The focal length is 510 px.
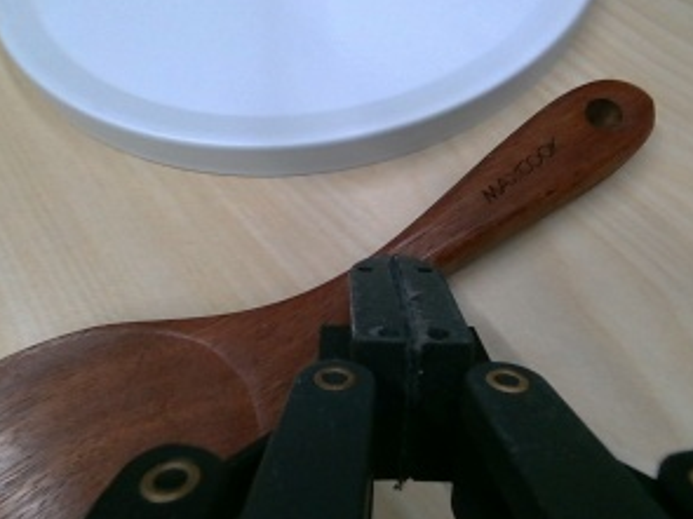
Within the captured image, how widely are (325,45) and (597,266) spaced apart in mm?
96

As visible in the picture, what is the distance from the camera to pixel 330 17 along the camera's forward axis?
154 mm

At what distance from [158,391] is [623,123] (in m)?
0.124

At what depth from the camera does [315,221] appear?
0.134 metres

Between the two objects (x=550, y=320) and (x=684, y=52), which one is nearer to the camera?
(x=550, y=320)

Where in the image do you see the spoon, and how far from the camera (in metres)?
(170, 369), 0.093 metres

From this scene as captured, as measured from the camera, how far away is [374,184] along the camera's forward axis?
0.138m

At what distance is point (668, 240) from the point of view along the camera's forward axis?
12.7 centimetres

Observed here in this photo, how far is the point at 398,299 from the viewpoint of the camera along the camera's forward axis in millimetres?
86

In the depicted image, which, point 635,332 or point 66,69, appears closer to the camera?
point 635,332

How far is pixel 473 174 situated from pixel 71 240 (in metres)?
0.107

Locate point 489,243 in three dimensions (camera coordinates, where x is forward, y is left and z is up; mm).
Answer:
(124, -35, 4)

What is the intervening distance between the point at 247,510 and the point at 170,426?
0.151 feet

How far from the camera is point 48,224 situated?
138mm

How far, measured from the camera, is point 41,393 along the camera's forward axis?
0.297ft

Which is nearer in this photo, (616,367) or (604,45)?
(616,367)

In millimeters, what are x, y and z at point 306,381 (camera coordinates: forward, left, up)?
(69, 5, -17)

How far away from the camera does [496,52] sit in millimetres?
144
